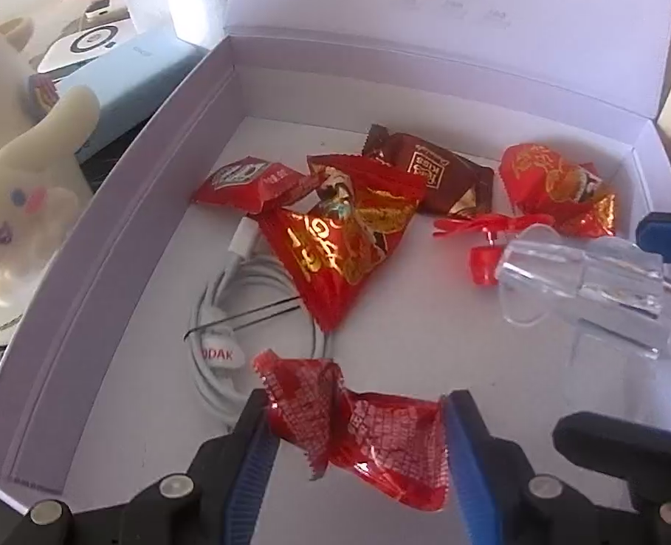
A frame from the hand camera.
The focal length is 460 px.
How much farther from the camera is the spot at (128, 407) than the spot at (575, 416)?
2.8 inches

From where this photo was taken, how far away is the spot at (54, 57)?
11.1 inches

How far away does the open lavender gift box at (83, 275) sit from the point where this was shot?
5.7 inches

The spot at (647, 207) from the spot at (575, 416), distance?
5.5 inches

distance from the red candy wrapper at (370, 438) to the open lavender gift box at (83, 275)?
4.4 inches

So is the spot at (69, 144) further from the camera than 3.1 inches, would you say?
Yes

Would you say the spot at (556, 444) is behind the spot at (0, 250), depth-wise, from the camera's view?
No

